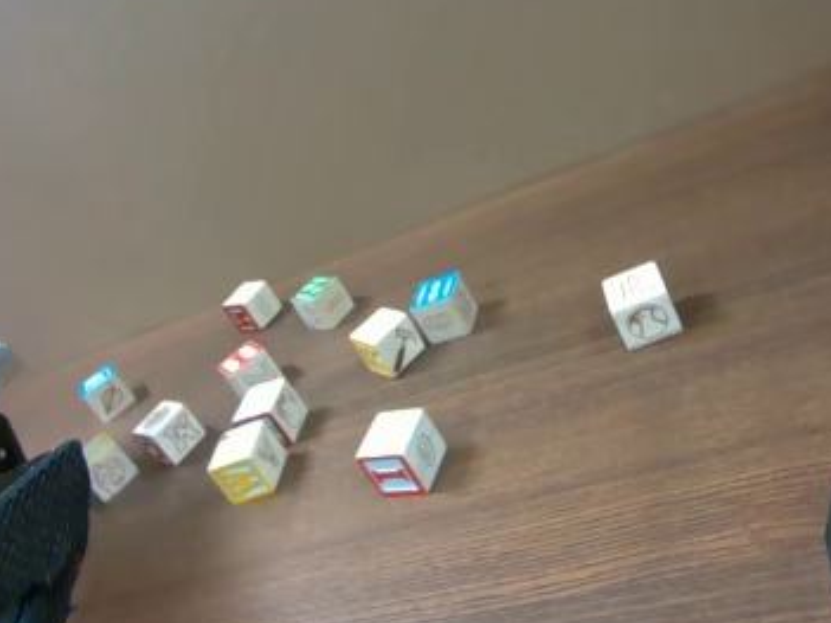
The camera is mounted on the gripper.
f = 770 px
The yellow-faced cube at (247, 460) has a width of 41 millimetres.
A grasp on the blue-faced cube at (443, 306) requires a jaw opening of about 35 millimetres.
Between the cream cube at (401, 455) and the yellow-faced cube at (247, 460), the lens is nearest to the cream cube.
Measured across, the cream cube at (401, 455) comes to 38 millimetres.
